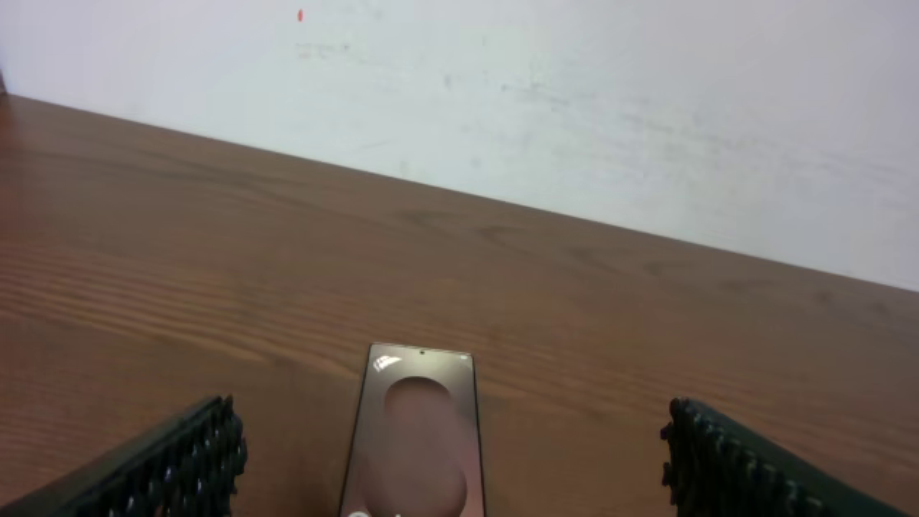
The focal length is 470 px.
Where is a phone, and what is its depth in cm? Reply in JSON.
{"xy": [412, 478], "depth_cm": 26.4}
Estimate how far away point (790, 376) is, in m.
0.433
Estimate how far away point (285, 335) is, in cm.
33.4
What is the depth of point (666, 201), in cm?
61.9
